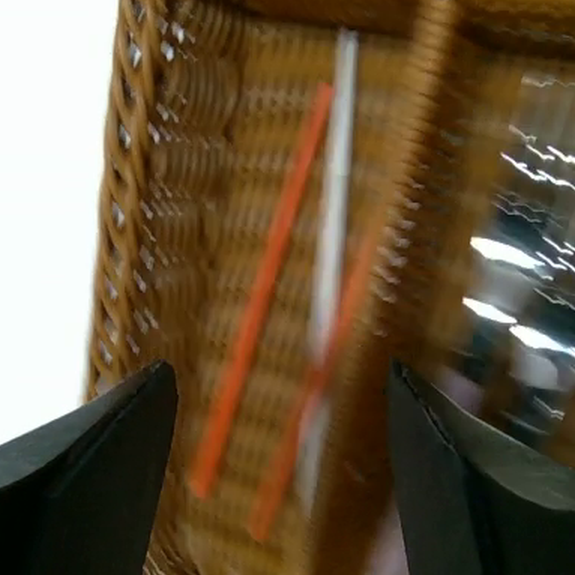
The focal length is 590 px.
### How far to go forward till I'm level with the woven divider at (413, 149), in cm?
5.0 cm

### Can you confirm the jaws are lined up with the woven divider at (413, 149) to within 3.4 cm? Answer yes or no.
no

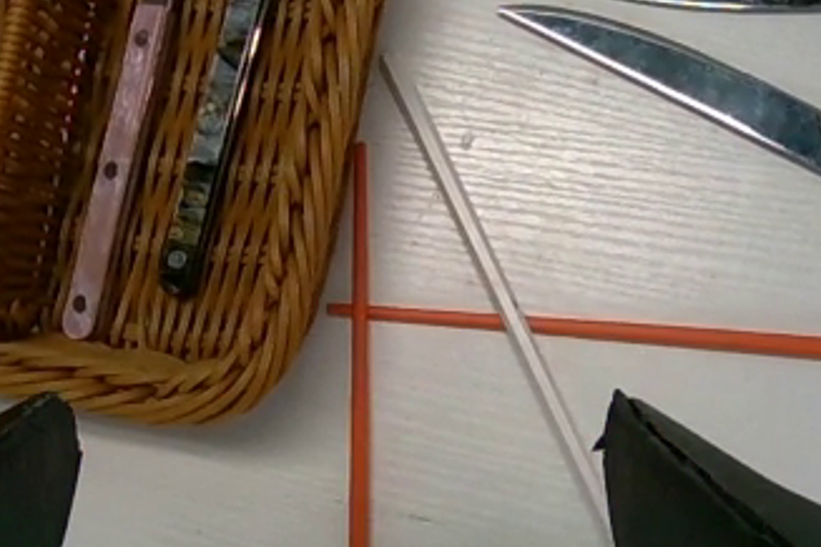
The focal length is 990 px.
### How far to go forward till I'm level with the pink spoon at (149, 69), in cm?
18.9 cm

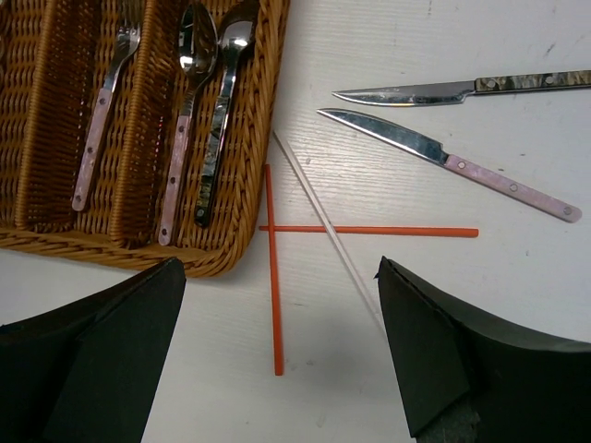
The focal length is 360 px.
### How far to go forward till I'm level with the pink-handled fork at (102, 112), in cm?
20.8 cm

